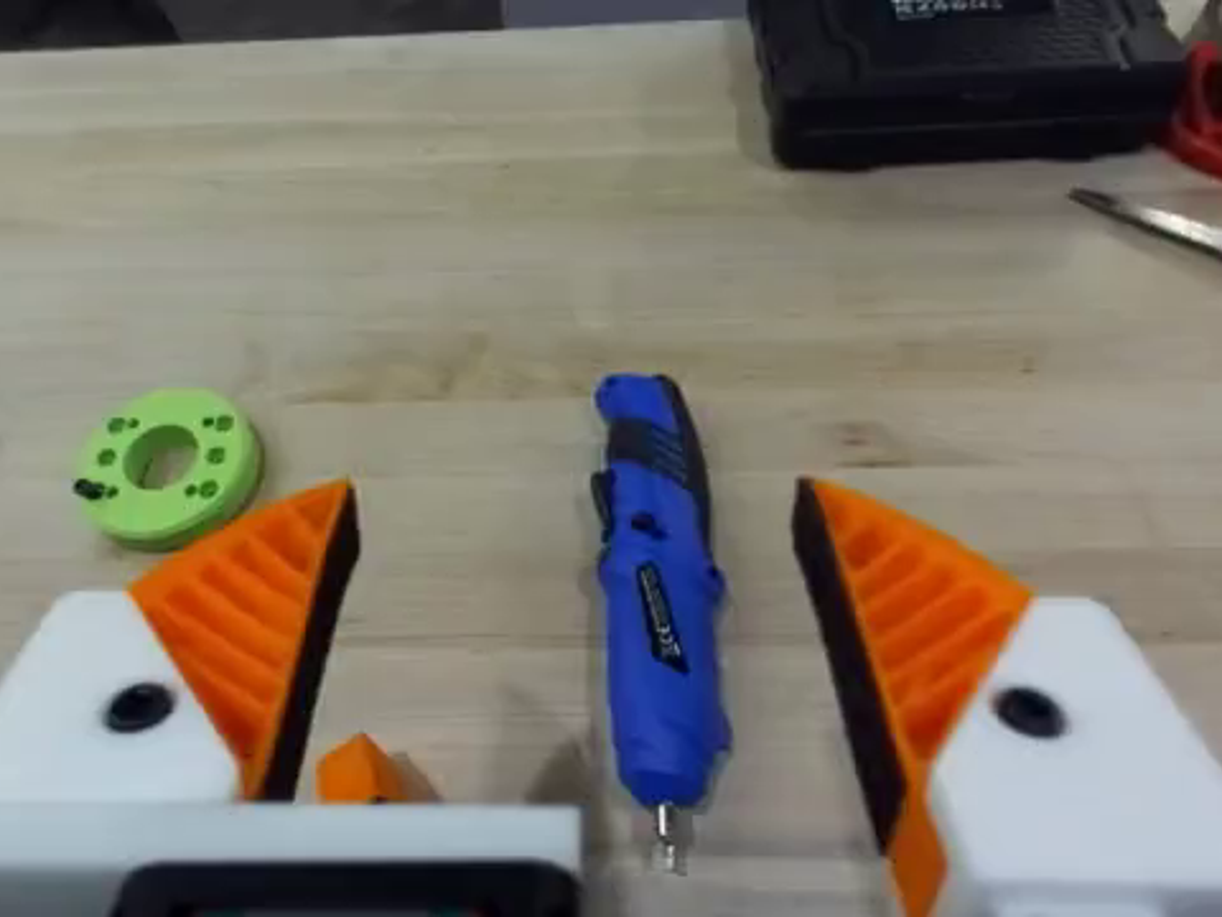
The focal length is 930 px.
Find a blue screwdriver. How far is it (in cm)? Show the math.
Location: (660, 574)
Edges: (610, 626), (714, 618)
Span in pixels = sqrt((714 - 610)^2 + (626 - 618)^2) = 104 px
Real span ≈ 4.5 cm
Depth = focal length * real span / span in pixels = 930 * 4.5 / 104 = 40.2 cm
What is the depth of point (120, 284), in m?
0.560
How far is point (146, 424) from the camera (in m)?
0.483
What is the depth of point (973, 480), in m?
0.460
